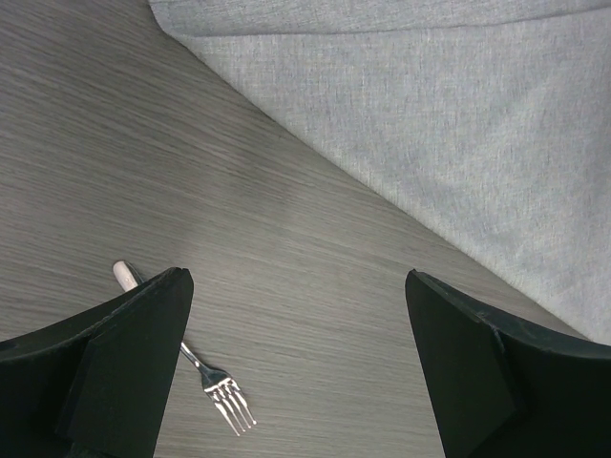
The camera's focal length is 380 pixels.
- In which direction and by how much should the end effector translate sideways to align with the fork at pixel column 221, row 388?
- Approximately 0.065 meters to the left.
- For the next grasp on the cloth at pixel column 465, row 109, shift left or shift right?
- The answer is right.
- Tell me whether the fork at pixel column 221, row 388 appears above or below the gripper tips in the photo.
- The fork at pixel column 221, row 388 appears below the gripper tips in the photo.
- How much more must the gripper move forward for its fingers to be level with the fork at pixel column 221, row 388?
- Approximately 0.014 meters.
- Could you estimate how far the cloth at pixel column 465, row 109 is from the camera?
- I'd estimate 0.304 meters.
